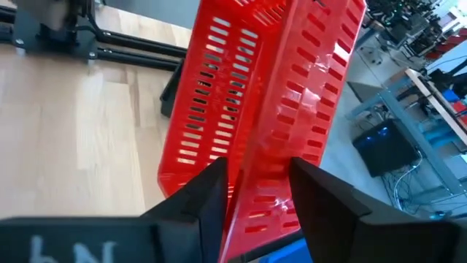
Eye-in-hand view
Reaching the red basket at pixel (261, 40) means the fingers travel 1.4 centimeters right, 5.7 centimeters up and 13.7 centimeters forward.
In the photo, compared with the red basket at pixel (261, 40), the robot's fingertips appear lower.
